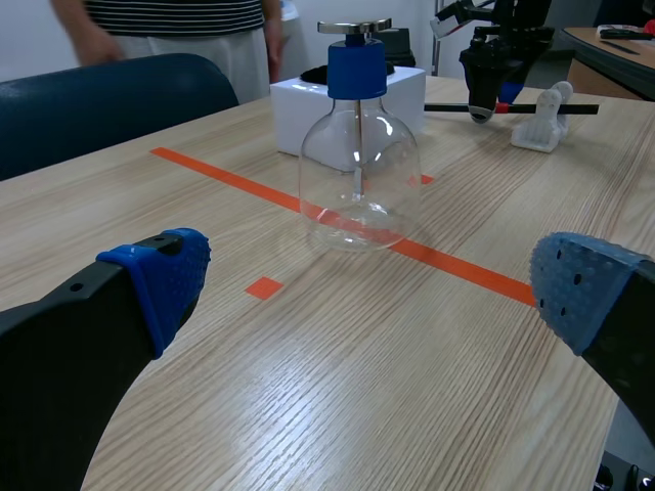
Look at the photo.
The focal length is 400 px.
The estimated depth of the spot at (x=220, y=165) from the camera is 18 inches.
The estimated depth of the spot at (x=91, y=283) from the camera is 3 inches.
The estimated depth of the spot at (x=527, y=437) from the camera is 7 inches.
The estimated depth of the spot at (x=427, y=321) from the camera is 10 inches.
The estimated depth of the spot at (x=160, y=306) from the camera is 4 inches.
